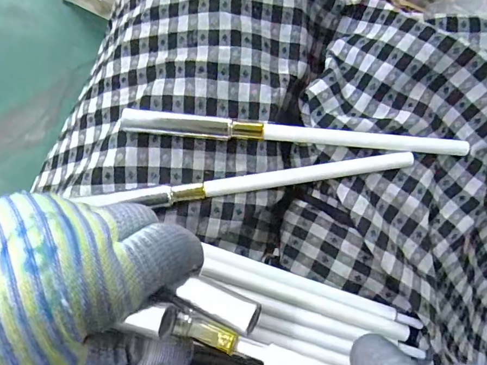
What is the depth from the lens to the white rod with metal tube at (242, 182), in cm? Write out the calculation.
Edges: (92, 206), (414, 161)
Real size across the view ≈ 20.8 cm
Size in pixels = sqrt((414 - 92)^2 + (206 - 161)^2) = 325 px
Focal length ≈ 420 px
Distance = focal length * real size / size in pixels = 420 * 20.8 / 325 = 26.9 cm
